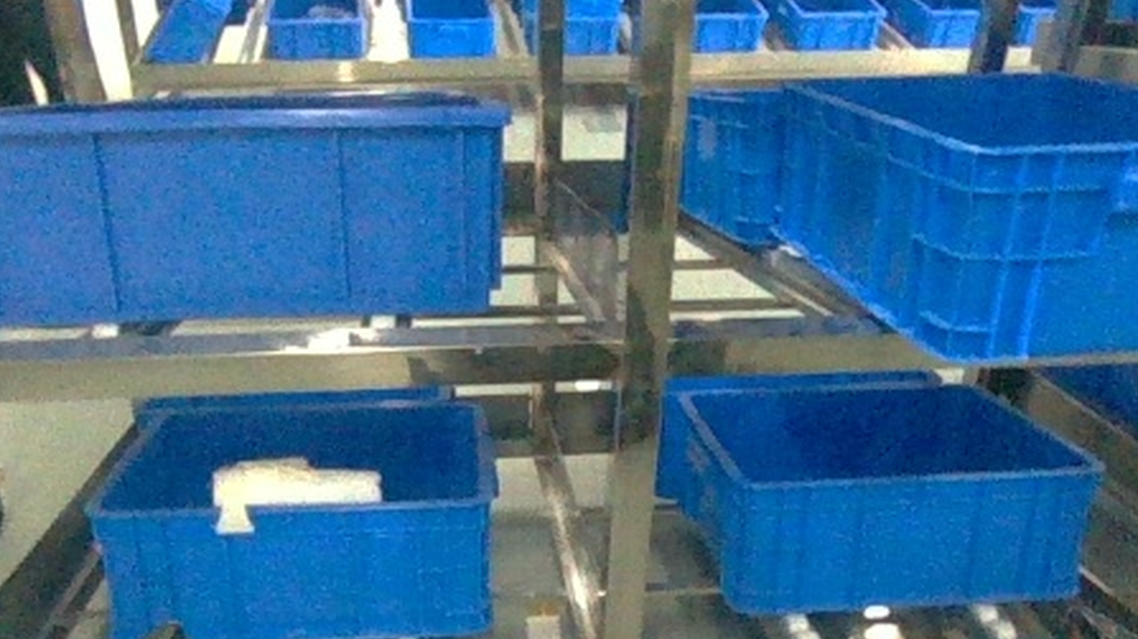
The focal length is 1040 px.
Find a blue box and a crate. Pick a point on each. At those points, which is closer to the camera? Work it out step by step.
Blue box: at (1006, 215), depth ~ 72.3 cm
Crate: at (395, 568), depth ~ 109.6 cm
Depths: 72.3 < 109.6
Closer: blue box
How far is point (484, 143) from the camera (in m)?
0.84
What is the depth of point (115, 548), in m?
1.06
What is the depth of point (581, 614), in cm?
126.0
